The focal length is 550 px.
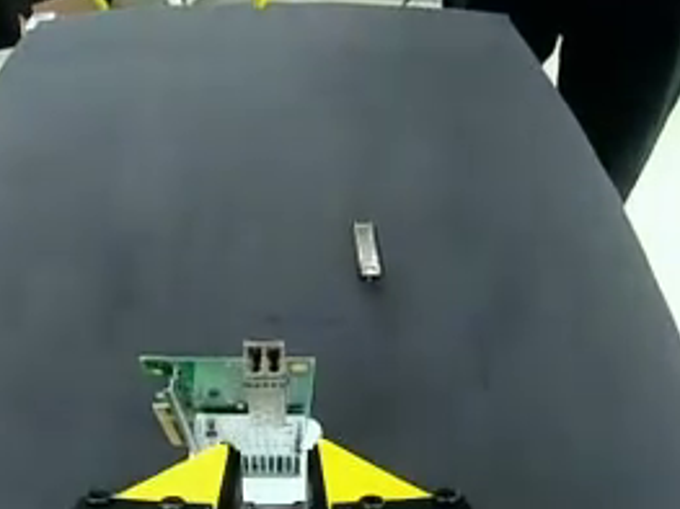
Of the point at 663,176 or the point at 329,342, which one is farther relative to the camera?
the point at 663,176

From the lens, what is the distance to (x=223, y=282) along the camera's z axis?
0.391m

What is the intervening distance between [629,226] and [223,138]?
15.06 inches

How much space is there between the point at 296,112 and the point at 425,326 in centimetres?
25.7

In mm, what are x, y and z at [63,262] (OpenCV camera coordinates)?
(-217, 6, 392)

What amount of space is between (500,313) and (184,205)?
0.861 feet

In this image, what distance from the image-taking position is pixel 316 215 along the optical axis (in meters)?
0.435

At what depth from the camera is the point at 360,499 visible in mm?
100

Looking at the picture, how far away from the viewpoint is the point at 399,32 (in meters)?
0.632

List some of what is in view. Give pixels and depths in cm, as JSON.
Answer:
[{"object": "network port", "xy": [265, 360], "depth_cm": 18.6}, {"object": "small metal optical module", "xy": [368, 254], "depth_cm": 40.9}]

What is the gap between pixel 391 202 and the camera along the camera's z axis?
448mm

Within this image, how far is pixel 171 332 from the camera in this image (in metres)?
0.362

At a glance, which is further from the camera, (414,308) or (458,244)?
(458,244)

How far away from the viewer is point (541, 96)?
1.848 ft

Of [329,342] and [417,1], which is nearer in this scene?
[329,342]

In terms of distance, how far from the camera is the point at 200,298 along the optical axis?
1.250 feet

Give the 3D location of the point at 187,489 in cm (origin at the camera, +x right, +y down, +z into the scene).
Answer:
(-3.0, 4.8, 10.0)

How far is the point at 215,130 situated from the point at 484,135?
258 mm
